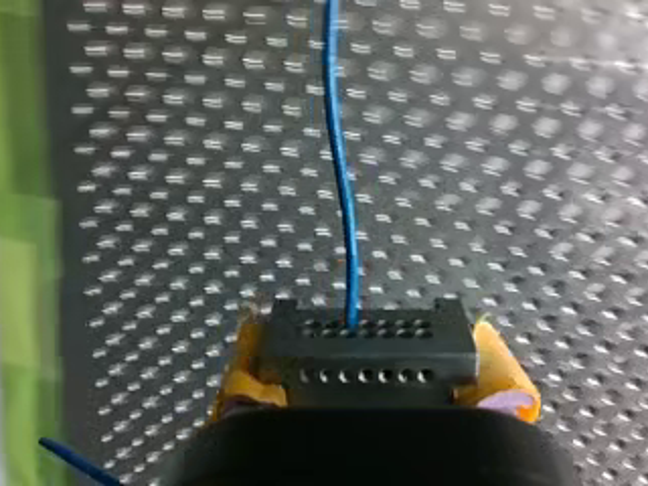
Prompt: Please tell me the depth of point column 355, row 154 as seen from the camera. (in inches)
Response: It's about 11.9 inches away.

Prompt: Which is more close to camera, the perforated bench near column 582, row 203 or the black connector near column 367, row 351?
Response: The black connector is closest.

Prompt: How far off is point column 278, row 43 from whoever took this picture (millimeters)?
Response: I'd say 293 millimeters.

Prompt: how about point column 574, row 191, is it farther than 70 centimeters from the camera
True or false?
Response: False.

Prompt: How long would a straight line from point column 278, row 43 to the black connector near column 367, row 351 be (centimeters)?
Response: I get 21.4 centimeters.

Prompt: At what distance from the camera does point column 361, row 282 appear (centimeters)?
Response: The depth is 32.4 centimeters.

